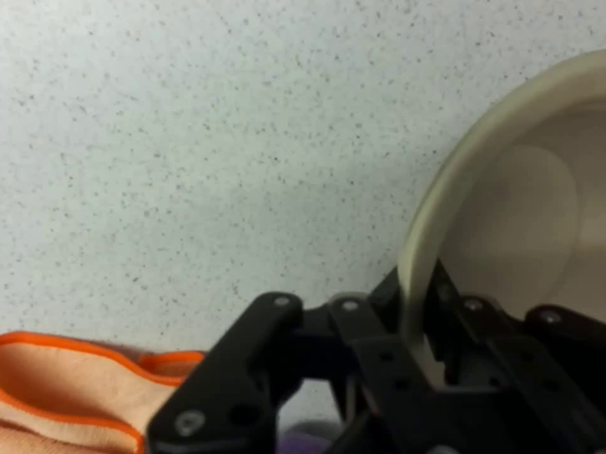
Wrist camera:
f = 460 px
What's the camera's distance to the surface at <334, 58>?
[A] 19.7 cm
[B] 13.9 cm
A
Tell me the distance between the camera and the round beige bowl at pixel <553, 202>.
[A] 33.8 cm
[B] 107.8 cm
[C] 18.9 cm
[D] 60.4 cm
C
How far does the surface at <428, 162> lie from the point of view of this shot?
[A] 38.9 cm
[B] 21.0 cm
B
